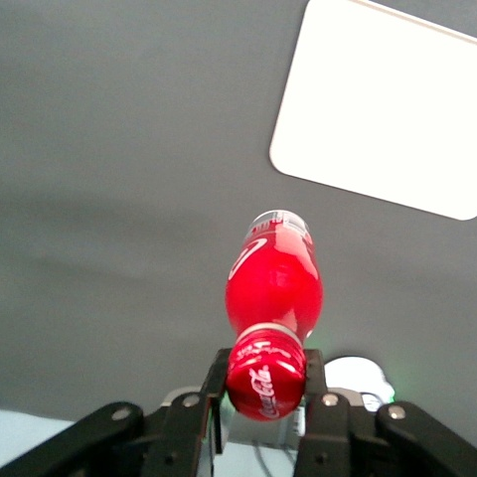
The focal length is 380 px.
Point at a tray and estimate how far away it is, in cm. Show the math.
Position in the image: (403, 119)
Endpoints: (383, 199), (429, 22)
Size in pixels = sqrt((429 - 383)^2 + (199 - 22)^2) = 183 px
Actual size ≈ 27.0 cm
Depth = focal length * actual size / size in pixels = 380 * 27.0 / 183 = 56.1 cm
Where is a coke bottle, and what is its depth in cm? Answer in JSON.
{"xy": [273, 283], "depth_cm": 17.2}
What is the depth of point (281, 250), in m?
0.187
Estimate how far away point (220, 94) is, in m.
0.568
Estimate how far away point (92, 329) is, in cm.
69.6
